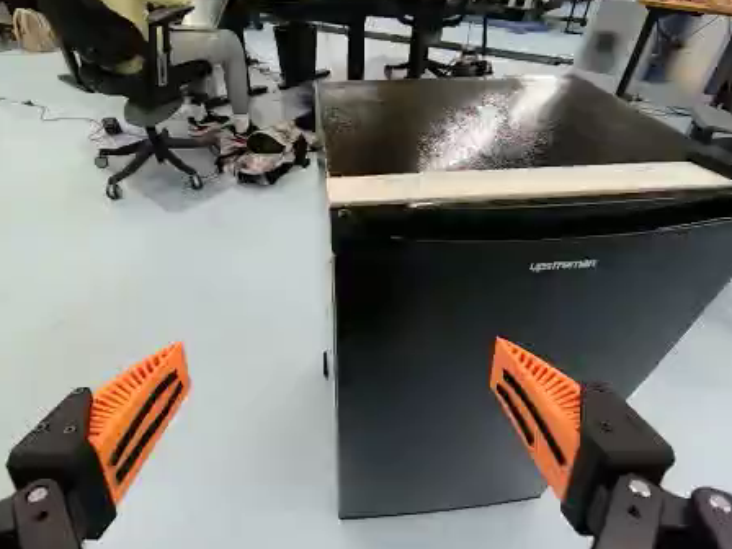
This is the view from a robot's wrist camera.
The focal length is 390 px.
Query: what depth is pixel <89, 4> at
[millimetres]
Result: 1228 mm.
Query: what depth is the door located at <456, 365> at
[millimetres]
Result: 508 mm.
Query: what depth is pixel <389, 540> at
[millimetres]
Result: 838 mm.
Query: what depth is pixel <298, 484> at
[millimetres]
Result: 908 mm.
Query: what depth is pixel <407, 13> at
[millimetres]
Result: 2109 mm.
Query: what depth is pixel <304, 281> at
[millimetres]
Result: 1431 mm.
